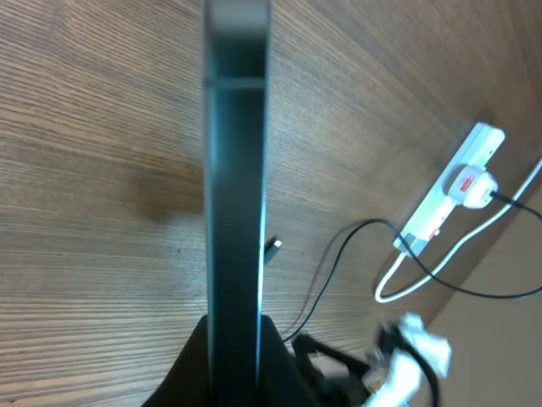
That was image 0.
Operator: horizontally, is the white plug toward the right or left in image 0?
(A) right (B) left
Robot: A
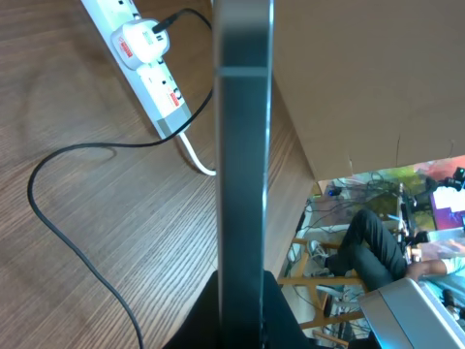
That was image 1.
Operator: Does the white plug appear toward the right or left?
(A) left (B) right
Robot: A
